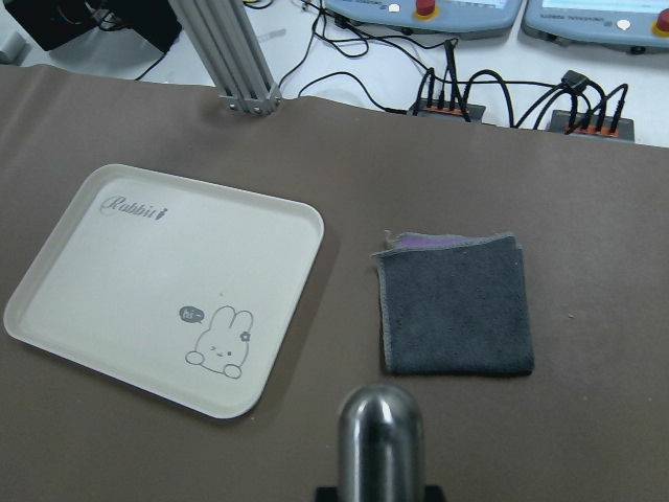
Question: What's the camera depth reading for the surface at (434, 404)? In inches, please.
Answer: 15.6 inches

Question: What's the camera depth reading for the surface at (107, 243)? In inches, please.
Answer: 21.2 inches

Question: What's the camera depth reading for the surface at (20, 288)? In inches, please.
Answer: 20.7 inches

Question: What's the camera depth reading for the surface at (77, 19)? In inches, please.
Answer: 34.6 inches

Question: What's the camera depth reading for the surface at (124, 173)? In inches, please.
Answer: 22.7 inches

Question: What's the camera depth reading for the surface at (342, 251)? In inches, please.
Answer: 18.8 inches

